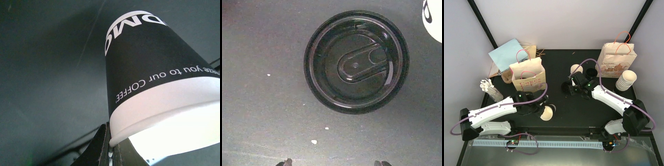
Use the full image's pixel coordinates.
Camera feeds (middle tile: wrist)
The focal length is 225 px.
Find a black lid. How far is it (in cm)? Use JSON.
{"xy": [356, 61], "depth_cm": 20.5}
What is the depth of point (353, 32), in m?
0.210
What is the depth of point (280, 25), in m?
0.227
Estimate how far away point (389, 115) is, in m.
0.202
